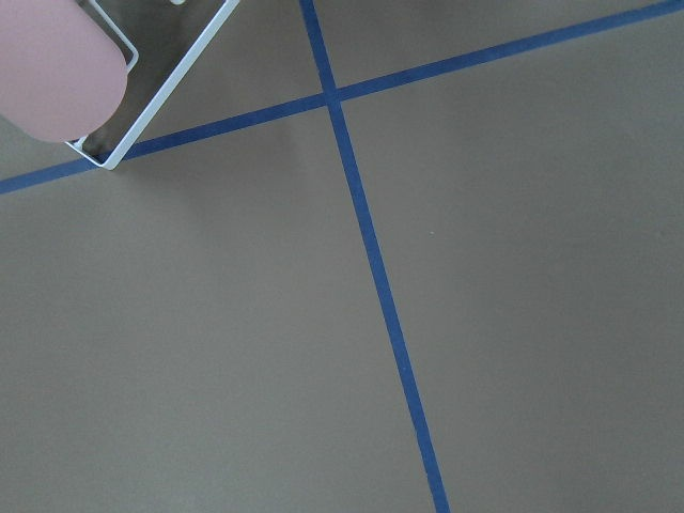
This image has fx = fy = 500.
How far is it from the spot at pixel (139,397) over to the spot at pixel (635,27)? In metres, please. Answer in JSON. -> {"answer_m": 0.452}
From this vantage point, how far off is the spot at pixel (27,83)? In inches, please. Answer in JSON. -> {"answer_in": 10.0}
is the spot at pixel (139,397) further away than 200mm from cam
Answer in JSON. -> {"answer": true}
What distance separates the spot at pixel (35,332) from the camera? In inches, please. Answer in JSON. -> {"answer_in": 14.3}
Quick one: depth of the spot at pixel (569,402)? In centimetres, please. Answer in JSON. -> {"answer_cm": 36.3}
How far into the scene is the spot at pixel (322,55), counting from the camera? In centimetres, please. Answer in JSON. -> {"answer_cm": 36.2}
